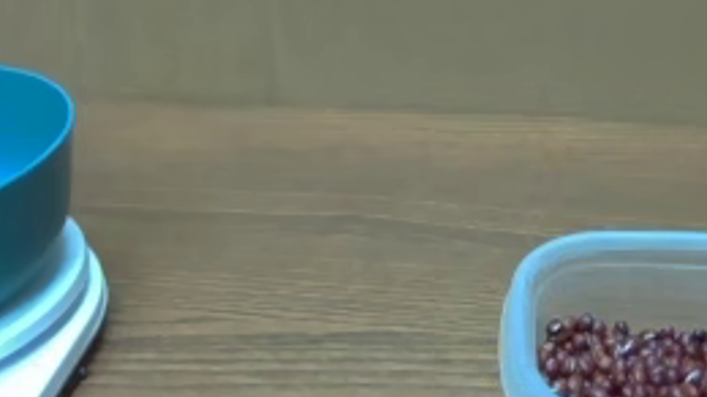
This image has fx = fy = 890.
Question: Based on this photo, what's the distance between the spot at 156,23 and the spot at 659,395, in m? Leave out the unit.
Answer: 0.462

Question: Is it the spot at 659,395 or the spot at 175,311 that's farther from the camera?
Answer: spot at 175,311

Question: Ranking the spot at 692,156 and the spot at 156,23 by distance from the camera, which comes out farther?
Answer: spot at 156,23

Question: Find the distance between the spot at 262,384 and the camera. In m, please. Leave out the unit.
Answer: 0.387

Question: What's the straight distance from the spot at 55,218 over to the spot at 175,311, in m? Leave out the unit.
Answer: 0.083

